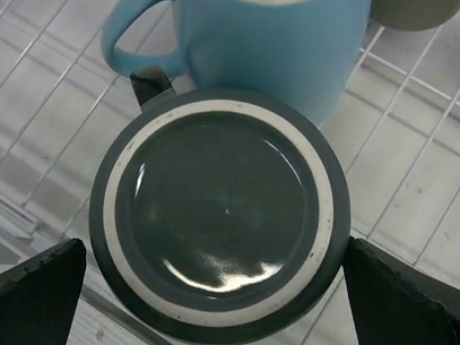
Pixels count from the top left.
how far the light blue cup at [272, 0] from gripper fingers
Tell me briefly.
Around 8.8 cm to the light blue cup at [272, 0].
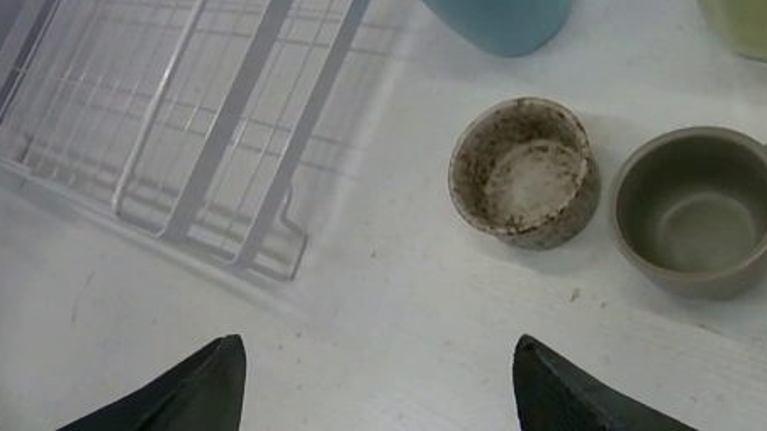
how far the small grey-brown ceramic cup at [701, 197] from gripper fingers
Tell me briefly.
Around 21.8 cm to the small grey-brown ceramic cup at [701, 197].
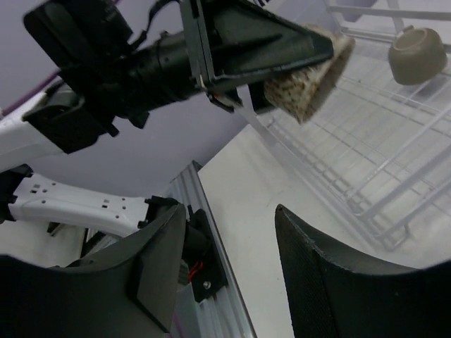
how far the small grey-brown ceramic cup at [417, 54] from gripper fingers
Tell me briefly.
Around 36.3 cm to the small grey-brown ceramic cup at [417, 54].
